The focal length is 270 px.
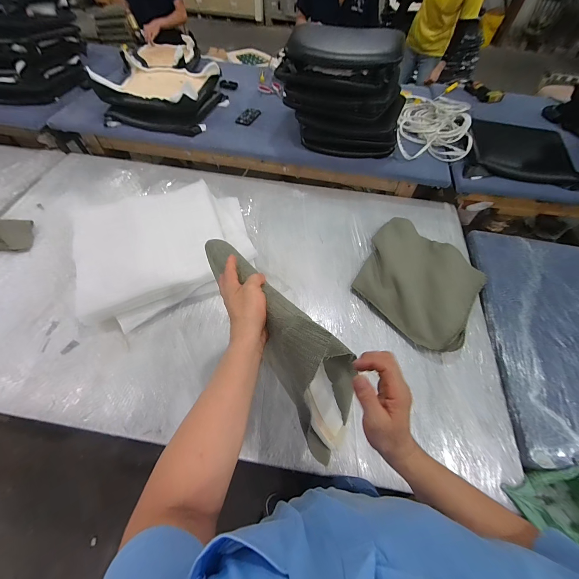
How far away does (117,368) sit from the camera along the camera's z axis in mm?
857

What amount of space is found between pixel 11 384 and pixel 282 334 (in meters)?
0.97

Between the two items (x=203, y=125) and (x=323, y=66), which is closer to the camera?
(x=323, y=66)

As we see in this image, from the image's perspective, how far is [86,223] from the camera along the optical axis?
3.309 ft

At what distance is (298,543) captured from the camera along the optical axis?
0.25m

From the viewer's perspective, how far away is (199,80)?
1425 millimetres

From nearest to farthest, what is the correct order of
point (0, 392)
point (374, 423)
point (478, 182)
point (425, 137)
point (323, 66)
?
point (374, 423)
point (0, 392)
point (323, 66)
point (478, 182)
point (425, 137)

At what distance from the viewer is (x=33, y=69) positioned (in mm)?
1315

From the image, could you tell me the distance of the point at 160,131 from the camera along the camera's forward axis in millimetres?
1341

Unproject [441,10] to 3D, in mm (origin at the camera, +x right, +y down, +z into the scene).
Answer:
(986, -1813, 1764)

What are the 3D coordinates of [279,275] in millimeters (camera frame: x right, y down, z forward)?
(-37, -53, 1046)

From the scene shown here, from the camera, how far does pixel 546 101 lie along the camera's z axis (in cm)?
152.4

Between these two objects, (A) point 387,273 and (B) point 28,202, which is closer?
(A) point 387,273

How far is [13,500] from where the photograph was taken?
44.33 inches

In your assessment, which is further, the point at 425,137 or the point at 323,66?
the point at 425,137

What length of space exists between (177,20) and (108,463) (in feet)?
9.07

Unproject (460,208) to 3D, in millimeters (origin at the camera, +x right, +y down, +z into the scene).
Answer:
(819, -385, 1298)

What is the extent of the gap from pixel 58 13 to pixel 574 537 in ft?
9.18

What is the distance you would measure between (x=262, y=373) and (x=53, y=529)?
3.868ft

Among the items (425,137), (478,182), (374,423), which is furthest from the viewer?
(425,137)

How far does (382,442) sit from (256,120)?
5.087 ft

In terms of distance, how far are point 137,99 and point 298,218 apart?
956 millimetres

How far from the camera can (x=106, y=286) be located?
923 millimetres
